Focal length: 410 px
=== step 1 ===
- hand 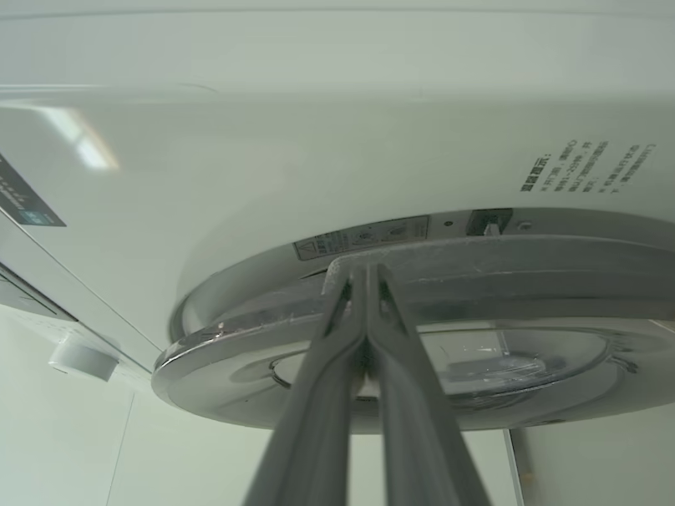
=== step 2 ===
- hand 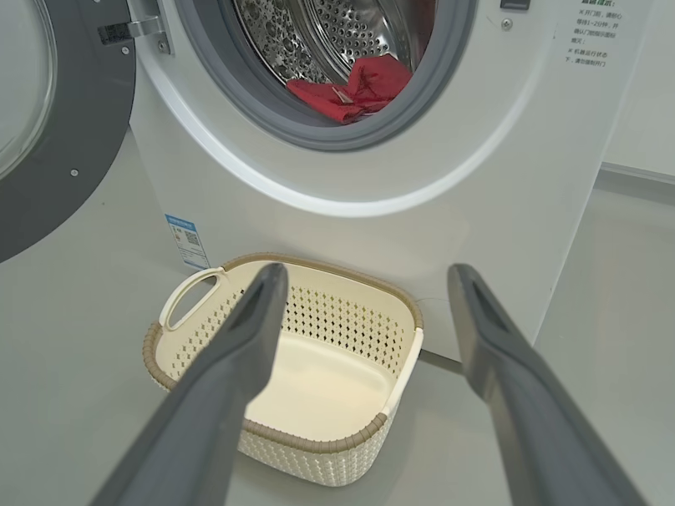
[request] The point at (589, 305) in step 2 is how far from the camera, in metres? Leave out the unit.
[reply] 0.622
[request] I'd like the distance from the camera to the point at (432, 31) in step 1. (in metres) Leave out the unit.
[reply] 0.126
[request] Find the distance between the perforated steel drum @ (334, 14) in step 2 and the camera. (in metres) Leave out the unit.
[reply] 0.664
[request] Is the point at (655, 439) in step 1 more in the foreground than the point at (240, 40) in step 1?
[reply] no
